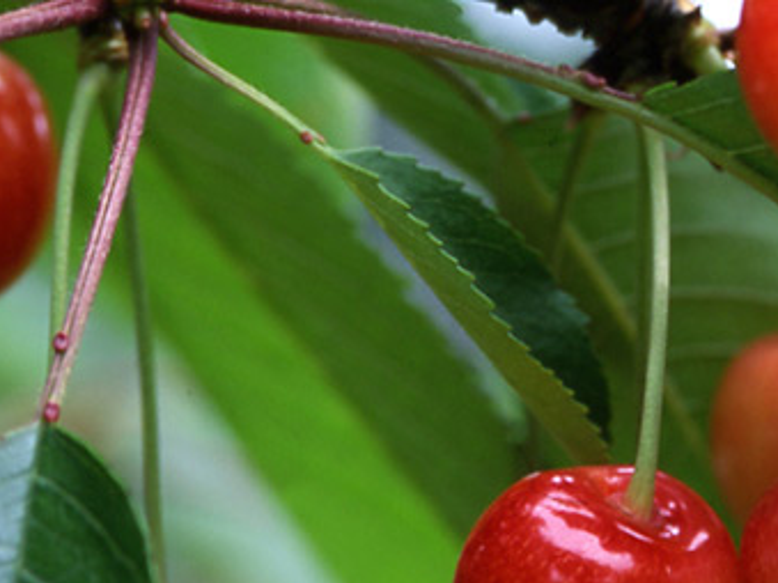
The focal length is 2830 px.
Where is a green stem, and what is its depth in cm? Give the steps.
Location: (650, 315)
Edges: (646, 517), (655, 136)
Apparent size = √((655 - 646)² + (517 - 136)²) = 381 px
Actual size ≈ 3.1 cm
Distance from the camera = focal length × actual size / apparent size = 2830 × 3.1 / 381 = 23.0 cm
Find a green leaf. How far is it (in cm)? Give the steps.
Location: (489, 292)
Edges: (370, 150), (607, 460)
Apparent size = √((607 - 370)² + (460 - 150)²) = 390 px
Actual size ≈ 3.4 cm
Distance from the camera = focal length × actual size / apparent size = 2830 × 3.4 / 390 = 24.7 cm
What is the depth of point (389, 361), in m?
0.306
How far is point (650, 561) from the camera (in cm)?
21.9
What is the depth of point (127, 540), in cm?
21.4
